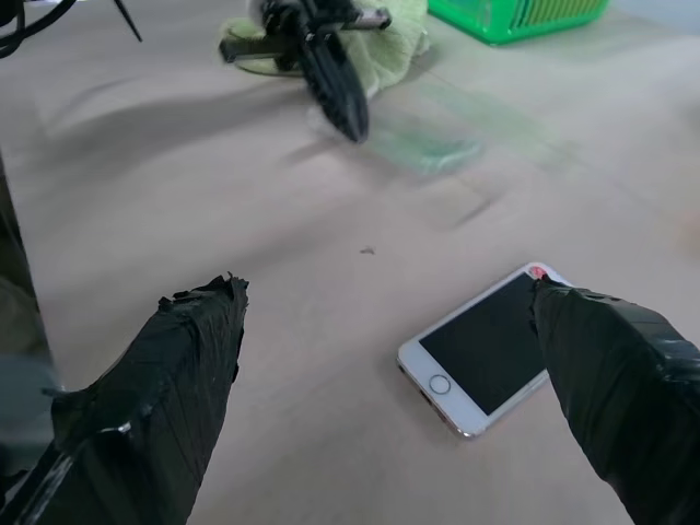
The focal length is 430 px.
<question>Guess how far point [515, 203] is from the lens. Tell me briefly.</question>
<answer>The distance between the lens and point [515, 203] is 29.6 cm.</answer>
<question>Camera-to-point [162, 265] range? Tell me briefly.</question>
<answer>Along the camera's viewing axis, point [162, 265] is 25.2 cm out.</answer>
<question>Could you estimate how far point [459, 340] is from the camera? Answer in a sentence.</question>
<answer>Relative to the camera, point [459, 340] sits at a depth of 21.7 cm.</answer>
<question>i need the depth for point [136, 165]
Tell me briefly.</question>
<answer>The picture puts point [136, 165] at a depth of 31.6 cm.</answer>
<question>What's the camera depth reading for point [85, 358]? Answer in a sentence.</question>
<answer>In this image, the depth of point [85, 358] is roughly 21.1 cm.</answer>
<question>Report the depth value at point [77, 353]. Tell me briefly.</question>
<answer>In camera coordinates, point [77, 353] has a depth of 21.3 cm.</answer>
<question>What distance is there between point [515, 203] and point [136, 165]? Tell me briefly.</question>
<answer>Point [515, 203] and point [136, 165] sit about 27.3 cm from each other.</answer>
<question>Where along the depth axis is point [380, 434], counting from the camera? Tell me briefly.</question>
<answer>Point [380, 434] is at a depth of 18.9 cm.</answer>
